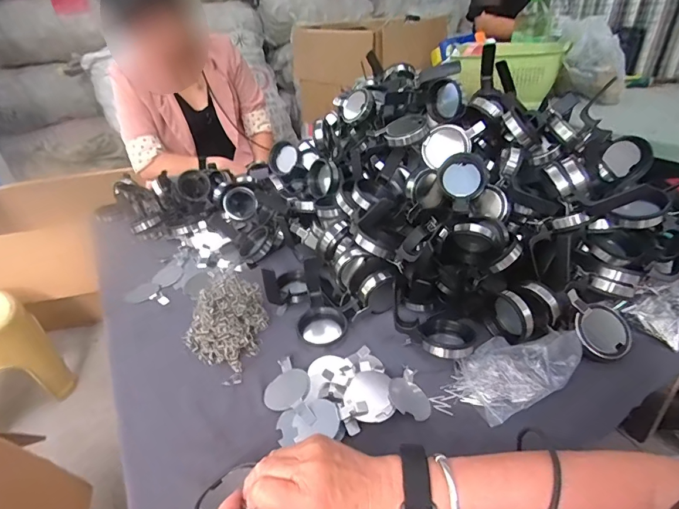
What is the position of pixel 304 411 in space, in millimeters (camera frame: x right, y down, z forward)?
(-41, 179, 463)

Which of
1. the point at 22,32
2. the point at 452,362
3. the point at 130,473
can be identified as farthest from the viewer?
the point at 22,32

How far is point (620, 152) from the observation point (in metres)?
0.61

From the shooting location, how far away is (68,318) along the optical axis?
1.47 m

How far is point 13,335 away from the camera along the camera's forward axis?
1.04 metres

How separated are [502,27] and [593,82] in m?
0.77

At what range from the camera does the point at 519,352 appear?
49.4cm

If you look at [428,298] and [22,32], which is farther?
[22,32]

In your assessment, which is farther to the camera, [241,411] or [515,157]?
[515,157]

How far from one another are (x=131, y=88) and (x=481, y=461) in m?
1.19

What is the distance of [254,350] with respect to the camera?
56.1 centimetres

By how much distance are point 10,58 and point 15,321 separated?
6.064 ft

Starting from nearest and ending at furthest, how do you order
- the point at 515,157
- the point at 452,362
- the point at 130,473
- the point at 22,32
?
the point at 130,473 < the point at 452,362 < the point at 515,157 < the point at 22,32

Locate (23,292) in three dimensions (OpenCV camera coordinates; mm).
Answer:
(-944, 115, 1212)

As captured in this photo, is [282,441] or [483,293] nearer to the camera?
[282,441]

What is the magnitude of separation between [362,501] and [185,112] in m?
1.18

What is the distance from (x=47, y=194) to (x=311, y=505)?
1824 millimetres

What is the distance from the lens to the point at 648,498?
0.28m

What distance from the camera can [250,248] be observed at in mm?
743

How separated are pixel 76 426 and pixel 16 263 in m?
0.54

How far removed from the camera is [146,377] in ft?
1.75

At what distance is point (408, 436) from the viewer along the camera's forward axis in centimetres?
43.7

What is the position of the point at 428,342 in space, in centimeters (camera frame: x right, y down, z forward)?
(11.5, 11.4, 52.4)
